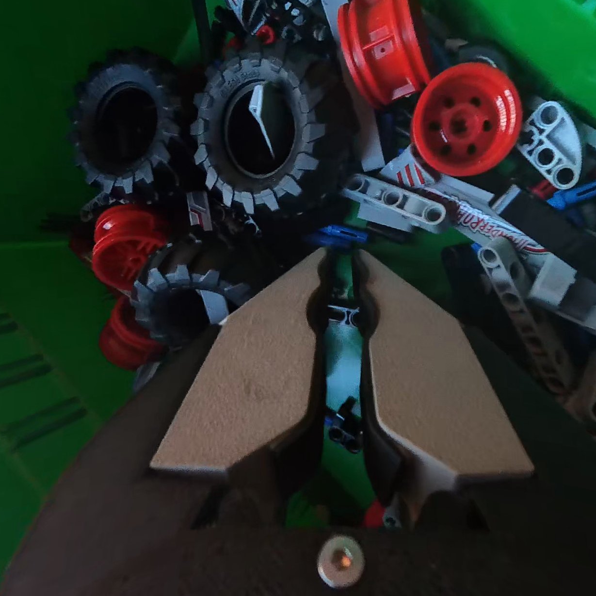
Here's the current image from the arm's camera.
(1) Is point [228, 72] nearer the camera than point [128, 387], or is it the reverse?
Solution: Point [228, 72]
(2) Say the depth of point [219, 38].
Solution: 16.2 cm
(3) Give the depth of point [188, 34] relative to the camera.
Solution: 17.2 cm
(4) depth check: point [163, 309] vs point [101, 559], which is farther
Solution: Point [163, 309]
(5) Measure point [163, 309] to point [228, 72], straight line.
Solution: 8.0 cm
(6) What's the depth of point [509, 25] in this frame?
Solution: 9.7 cm
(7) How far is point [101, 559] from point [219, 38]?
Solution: 17.6 cm
